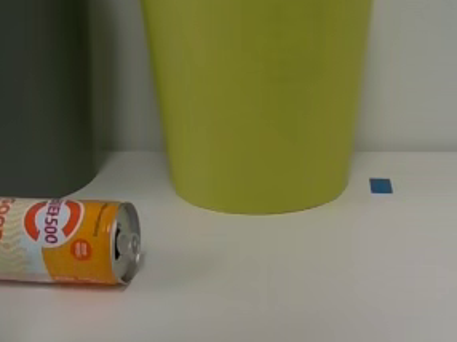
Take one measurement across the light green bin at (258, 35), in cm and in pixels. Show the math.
Real size ≈ 16.8 cm
Edges: (151, 51), (365, 51)
Apparent size = 365 − 151 = 214 px
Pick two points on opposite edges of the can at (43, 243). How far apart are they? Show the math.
Real size ≈ 5.2 cm
Edges: (42, 282), (45, 199)
Apparent size = √((45 − 42)² + (282 − 199)²) = 83 px
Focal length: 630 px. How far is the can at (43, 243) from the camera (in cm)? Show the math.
Distance = focal length × real size / apparent size = 630 × 5.2 / 83 = 39.5 cm
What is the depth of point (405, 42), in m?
0.610
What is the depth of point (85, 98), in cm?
55.3
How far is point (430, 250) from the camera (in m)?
0.450
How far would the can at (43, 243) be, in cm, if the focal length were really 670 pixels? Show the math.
Distance = focal length × real size / apparent size = 670 × 5.2 / 83 = 42.0 cm
